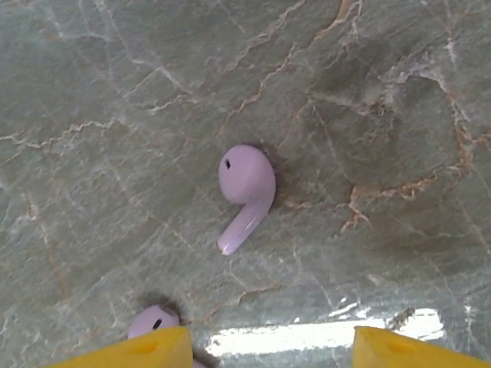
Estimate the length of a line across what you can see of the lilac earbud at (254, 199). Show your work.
True size: about 1.3 cm
Edges: (226, 199), (272, 200)
Apparent size = sqrt((272 - 226)^2 + (200 - 199)^2) = 46 px
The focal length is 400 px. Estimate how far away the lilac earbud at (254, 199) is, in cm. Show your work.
Depth = focal length * true size / apparent size = 400 * 1.3 / 46 = 11.3 cm
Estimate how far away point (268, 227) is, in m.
0.12
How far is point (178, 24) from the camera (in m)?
0.11
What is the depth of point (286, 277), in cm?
12.2
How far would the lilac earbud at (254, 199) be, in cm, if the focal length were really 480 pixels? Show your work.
Depth = focal length * true size / apparent size = 480 * 1.3 / 46 = 13.6 cm
